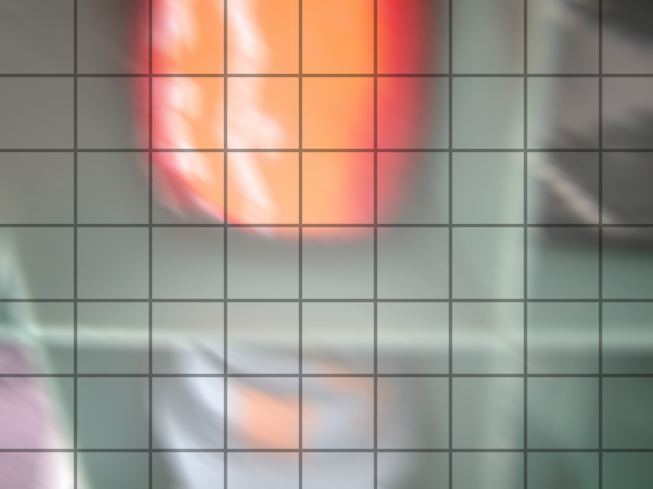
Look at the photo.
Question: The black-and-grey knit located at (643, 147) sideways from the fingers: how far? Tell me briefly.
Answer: About 4.6 centimetres right.

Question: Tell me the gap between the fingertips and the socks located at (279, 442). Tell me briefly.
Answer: Approximately 5.0 centimetres.

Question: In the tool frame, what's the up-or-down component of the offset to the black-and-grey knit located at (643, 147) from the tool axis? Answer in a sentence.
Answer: Go 8.2 centimetres up.

